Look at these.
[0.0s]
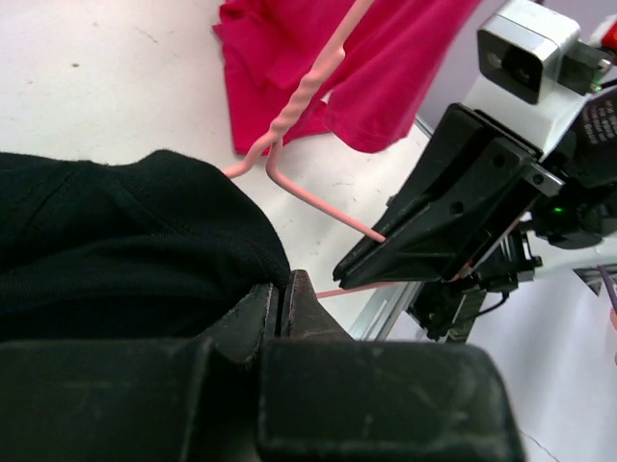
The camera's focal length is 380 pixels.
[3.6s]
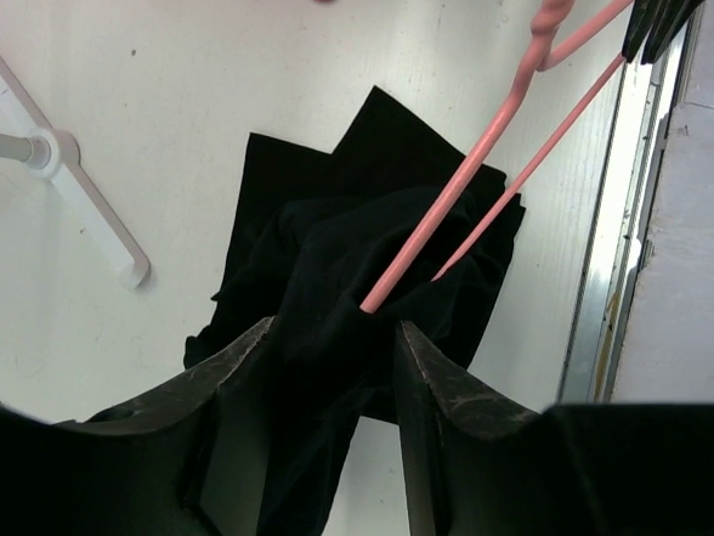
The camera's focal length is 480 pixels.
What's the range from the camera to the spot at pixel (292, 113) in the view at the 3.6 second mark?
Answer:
47.2 centimetres.
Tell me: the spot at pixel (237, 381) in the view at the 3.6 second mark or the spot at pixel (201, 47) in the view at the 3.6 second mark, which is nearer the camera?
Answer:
The spot at pixel (237, 381) in the view at the 3.6 second mark.
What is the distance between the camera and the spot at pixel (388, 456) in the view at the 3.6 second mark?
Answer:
46.7 centimetres.
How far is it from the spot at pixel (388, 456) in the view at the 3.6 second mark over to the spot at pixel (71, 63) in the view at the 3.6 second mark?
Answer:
55.3 centimetres.
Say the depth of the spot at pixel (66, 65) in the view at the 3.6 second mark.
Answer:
53.9 centimetres.
